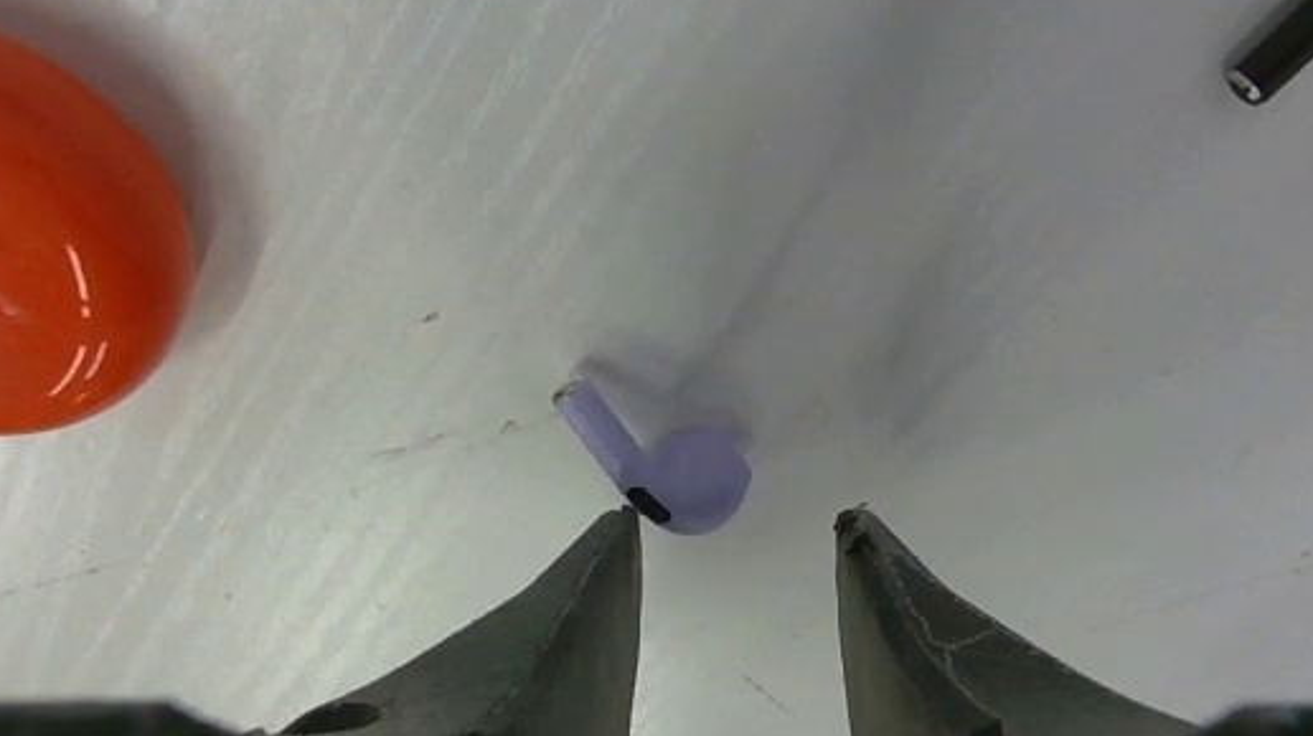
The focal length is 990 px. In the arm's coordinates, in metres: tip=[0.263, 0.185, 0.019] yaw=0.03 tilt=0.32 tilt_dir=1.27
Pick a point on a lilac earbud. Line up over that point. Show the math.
Lilac earbud: pixel (686, 483)
Going straight down, the gripper lands at: (736, 510)
Error right in the image: about -0.008 m
Error up in the image: about 0.006 m
Image right, in the arm's axes = (cos(yaw), sin(yaw)) = (cos(0.03), sin(0.03)) = (1.000, 0.030)
Image up, in the arm's axes = (-sin(yaw), cos(yaw)) = (-0.030, 1.000)
Move = error right * image right + error up * image up = -0.008 * (1.000, 0.030) + 0.006 * (-0.030, 1.000) = (-0.008, 0.006) m
New position = tip + move = (0.263, 0.185) + (-0.008, 0.006) = (0.255, 0.191) m
Distance to move = sqrt((-0.008)^2 + 0.006^2) = 0.010 m
Lined up already (within 0.02 m)? 0.010 < 0.02, so yes
